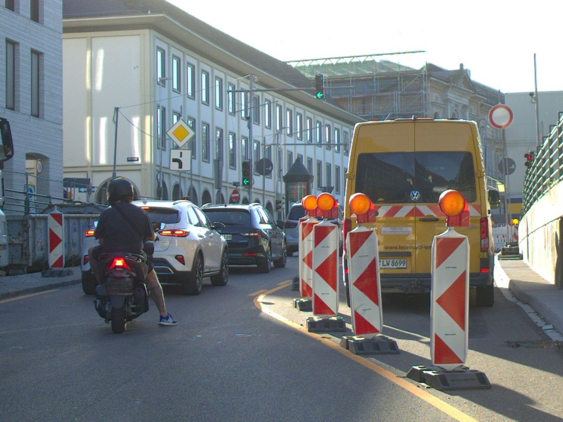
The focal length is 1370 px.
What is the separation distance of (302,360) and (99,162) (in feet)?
185

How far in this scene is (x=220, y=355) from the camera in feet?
43.0

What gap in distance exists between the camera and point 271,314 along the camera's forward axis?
17720mm

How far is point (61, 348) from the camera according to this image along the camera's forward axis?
13.7 m

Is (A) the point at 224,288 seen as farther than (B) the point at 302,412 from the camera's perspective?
Yes

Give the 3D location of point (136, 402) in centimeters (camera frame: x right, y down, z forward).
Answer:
(-107, 140, 1014)

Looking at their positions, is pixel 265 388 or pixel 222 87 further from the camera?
pixel 222 87

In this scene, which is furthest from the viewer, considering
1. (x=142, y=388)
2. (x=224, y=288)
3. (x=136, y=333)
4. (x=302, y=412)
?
(x=224, y=288)

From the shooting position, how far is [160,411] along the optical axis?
9.70 metres

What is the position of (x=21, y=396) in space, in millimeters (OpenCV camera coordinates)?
(-1954, 1387, 10381)

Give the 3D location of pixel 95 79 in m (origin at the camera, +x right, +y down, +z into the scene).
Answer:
(-9.25, -6.52, 68.66)

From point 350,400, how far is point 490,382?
1228 millimetres

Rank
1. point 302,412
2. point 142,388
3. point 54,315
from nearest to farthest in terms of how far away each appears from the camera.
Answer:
point 302,412 → point 142,388 → point 54,315

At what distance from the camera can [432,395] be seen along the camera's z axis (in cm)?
1044

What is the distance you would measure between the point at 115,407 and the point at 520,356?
15.2ft

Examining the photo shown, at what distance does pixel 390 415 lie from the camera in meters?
9.56

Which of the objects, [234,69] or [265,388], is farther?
[234,69]

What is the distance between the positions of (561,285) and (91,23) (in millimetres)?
50519

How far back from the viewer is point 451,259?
35.5ft

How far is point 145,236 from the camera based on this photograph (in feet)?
50.9

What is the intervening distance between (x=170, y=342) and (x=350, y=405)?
184 inches

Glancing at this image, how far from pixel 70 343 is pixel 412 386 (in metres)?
4.54

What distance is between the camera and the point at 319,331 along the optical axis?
15307 mm
